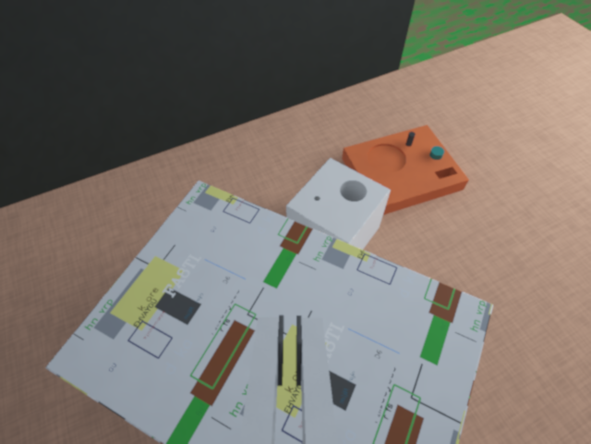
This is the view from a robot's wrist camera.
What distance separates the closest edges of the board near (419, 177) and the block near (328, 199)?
0.7 cm
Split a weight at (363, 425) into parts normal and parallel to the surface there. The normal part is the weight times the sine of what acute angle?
90°
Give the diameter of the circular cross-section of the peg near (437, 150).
1.4 cm
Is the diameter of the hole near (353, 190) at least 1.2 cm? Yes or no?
yes
